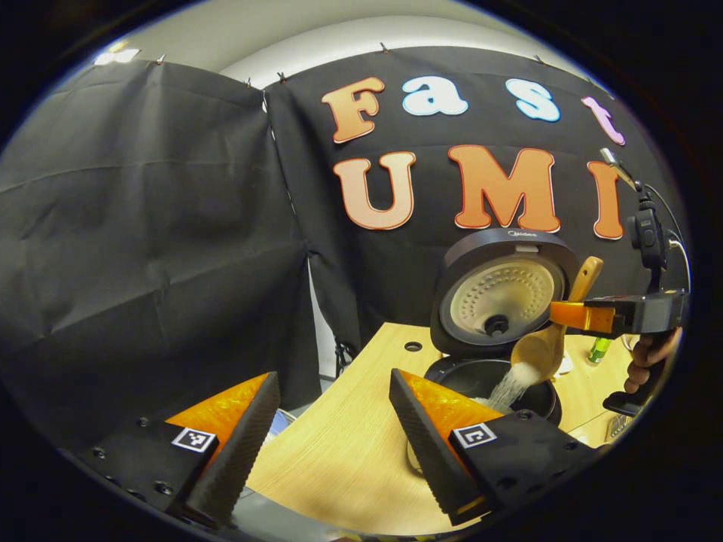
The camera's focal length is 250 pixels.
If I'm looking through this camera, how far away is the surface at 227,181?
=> Approximately 654 millimeters.
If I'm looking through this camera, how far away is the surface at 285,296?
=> Approximately 933 millimeters.
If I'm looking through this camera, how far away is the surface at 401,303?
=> Approximately 945 millimeters.
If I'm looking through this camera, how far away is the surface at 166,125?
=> Approximately 391 millimeters.
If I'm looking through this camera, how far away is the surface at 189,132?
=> Approximately 481 millimeters.
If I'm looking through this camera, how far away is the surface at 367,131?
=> Approximately 774 millimeters.
